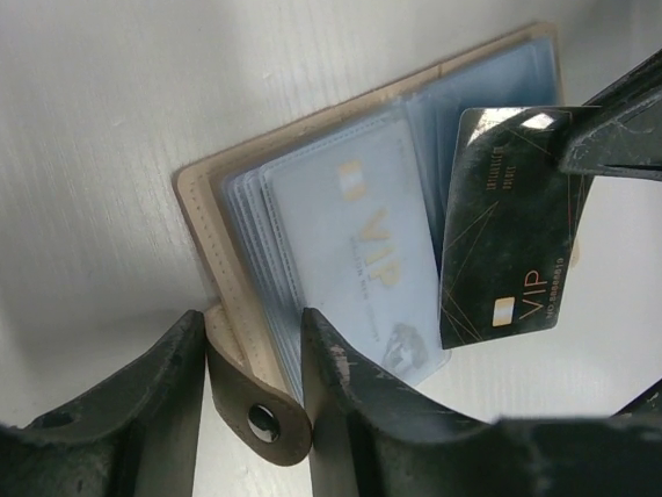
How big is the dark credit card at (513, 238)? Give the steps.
Physical size ≈ 8.4 cm
Endpoints: (505, 335), (526, 108)
Size in the image = √((526 − 505)² + (335 − 108)²) = 228 px
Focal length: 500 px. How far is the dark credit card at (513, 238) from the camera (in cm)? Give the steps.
Distance = focal length × physical size / size in the image = 500 × 8.4 / 228 = 18.4 cm
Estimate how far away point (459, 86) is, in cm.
17.0
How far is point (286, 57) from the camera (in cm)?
15.0
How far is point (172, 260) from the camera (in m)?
0.146
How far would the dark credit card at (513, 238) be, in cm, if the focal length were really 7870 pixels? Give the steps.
Distance = focal length × physical size / size in the image = 7870 × 8.4 / 228 = 289.9 cm
